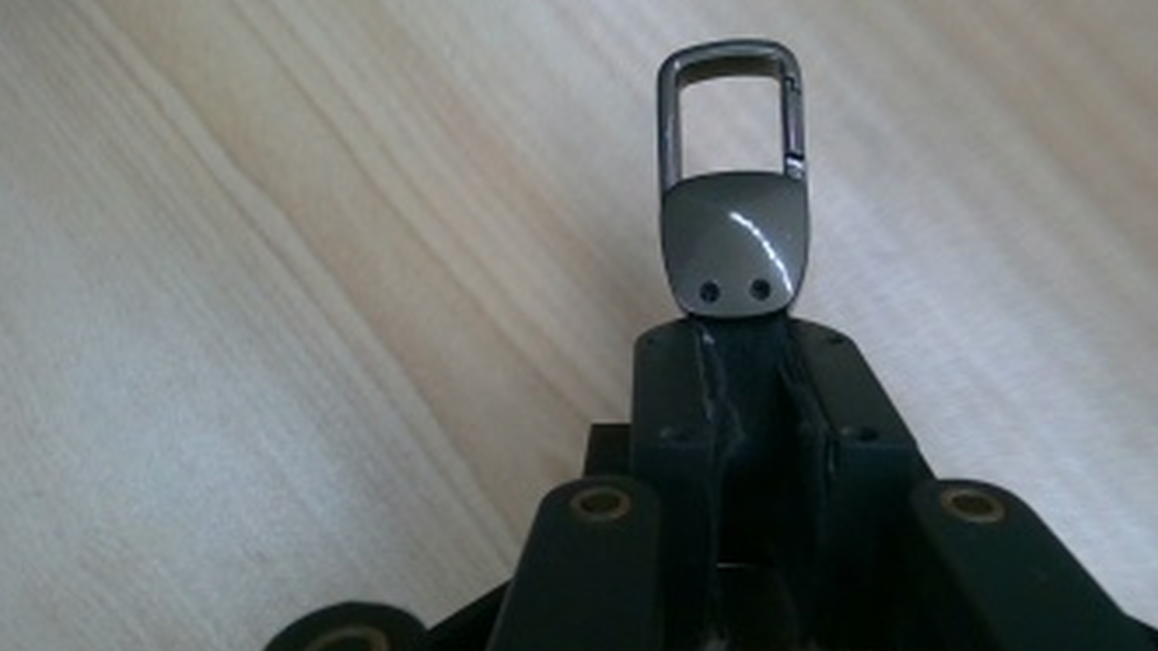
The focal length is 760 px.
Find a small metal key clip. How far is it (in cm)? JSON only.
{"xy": [732, 215], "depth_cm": 8.5}
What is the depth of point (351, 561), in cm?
13.7
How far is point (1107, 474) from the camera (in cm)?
14.0
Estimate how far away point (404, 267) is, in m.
0.144
